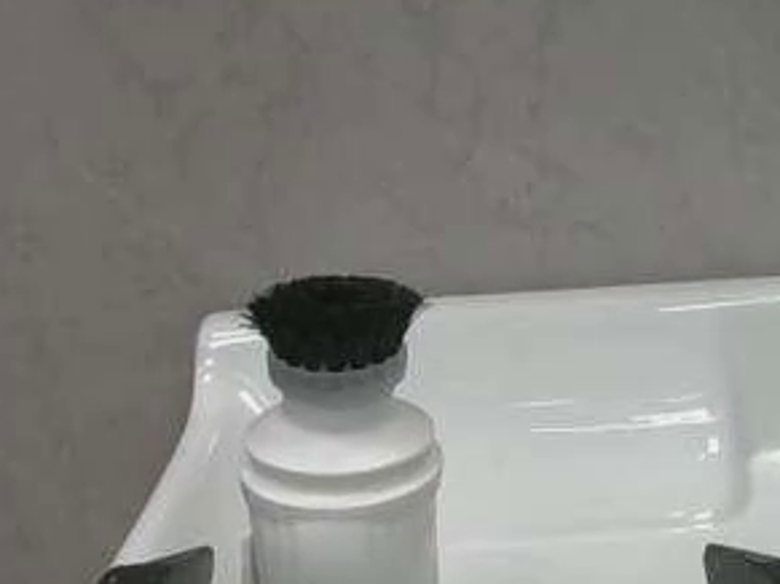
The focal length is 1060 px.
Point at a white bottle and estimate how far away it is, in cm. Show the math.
Pixel: (344, 464)
Edge pixels: (250, 503), (435, 503)
Apparent span = 435 - 250 = 185 px
Physical span ≈ 3.4 cm
Distance = focal length * physical span / apparent span = 1060 * 3.4 / 185 = 19.5 cm
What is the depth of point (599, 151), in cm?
42.9
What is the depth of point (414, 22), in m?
0.414
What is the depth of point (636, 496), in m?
0.401
